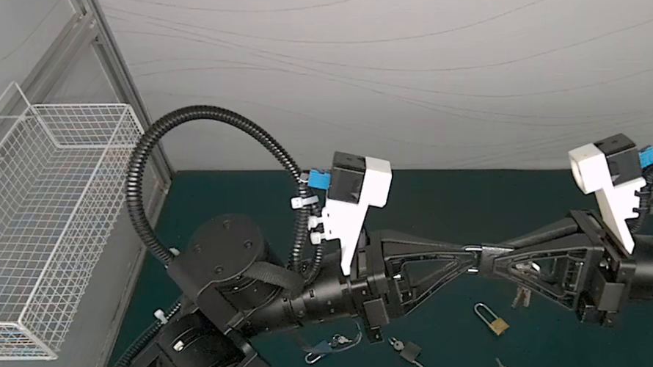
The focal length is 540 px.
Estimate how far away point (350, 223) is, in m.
0.423
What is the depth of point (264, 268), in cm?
37.9
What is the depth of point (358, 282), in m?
0.412
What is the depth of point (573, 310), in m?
0.457
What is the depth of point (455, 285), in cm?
46.3
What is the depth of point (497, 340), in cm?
97.2
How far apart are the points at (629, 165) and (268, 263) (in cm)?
28.3
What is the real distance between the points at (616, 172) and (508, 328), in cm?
61.0
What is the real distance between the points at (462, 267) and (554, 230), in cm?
8.6
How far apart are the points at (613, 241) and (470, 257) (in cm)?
11.9
